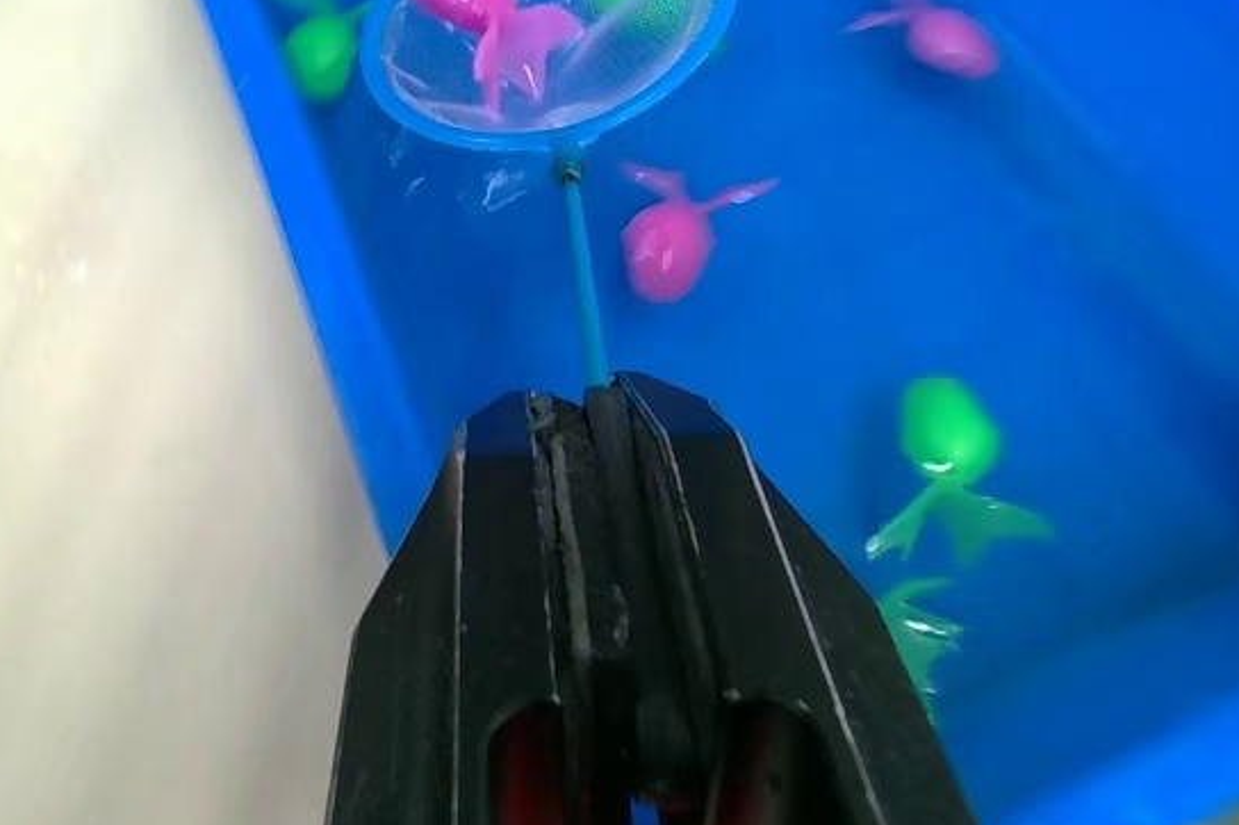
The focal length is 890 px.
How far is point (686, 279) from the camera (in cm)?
18.7
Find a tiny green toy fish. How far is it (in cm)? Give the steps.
Location: (948, 434)
Edges: (957, 554), (969, 390)
Span in pixels = sqrt((969 - 957)**2 + (554 - 390)**2) = 164 px
Actual span ~ 3.2 cm
Distance = focal length * actual span / span in pixels = 890 * 3.2 / 164 = 17.4 cm
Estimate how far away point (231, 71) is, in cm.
17.1
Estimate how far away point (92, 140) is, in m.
0.242
